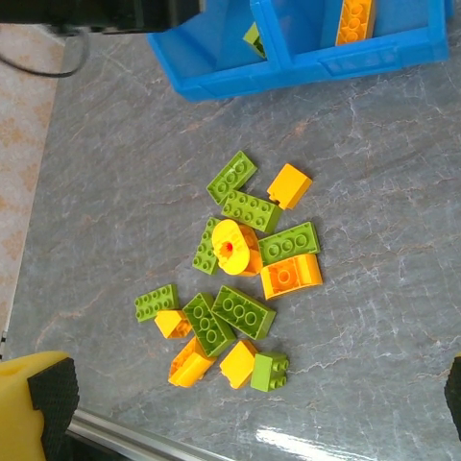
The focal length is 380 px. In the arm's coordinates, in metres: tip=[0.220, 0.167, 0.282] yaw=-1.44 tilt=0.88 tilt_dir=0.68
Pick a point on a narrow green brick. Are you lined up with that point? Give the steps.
Narrow green brick: pixel (215, 335)
Spot straight below the gripper: (430, 340)
Offset right in the image ≈ -0.216 m
Offset up in the image ≈ 0.003 m
Image right, in the arm's axes = (cos(yaw), sin(yaw)) = (cos(-1.44), sin(-1.44)) = (0.130, -0.991)
Image up, in the arm's axes = (-sin(yaw), cos(yaw)) = (0.991, 0.130)
Move = offset right · image right + offset up · image up = -0.216 · (0.130, -0.991) + 0.003 · (0.991, 0.130) = (-0.025, 0.214) m
New position = tip + move = (0.220, 0.167) + (-0.025, 0.214) = (0.195, 0.381) m
Distance to move = √((-0.025)² + 0.214²) = 0.215 m
Lined up (within 0.02 m)? 0.215 ≥ 0.02, so no
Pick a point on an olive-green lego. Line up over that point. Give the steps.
Olive-green lego: pixel (162, 298)
Spot straight below the gripper: (430, 340)
Offset right in the image ≈ -0.300 m
Offset up in the image ≈ 0.047 m
Image right, in the arm's axes = (cos(yaw), sin(yaw)) = (cos(-1.44), sin(-1.44)) = (0.130, -0.991)
Image up, in the arm's axes = (-sin(yaw), cos(yaw)) = (0.991, 0.130)
Move = offset right · image right + offset up · image up = -0.300 · (0.130, -0.991) + 0.047 · (0.991, 0.130) = (0.008, 0.303) m
New position = tip + move = (0.220, 0.167) + (0.008, 0.303) = (0.228, 0.470) m
Distance to move = √(0.008² + 0.303²) = 0.303 m
Lined up before moving (within 0.02 m)? 0.303 ≥ 0.02, so no
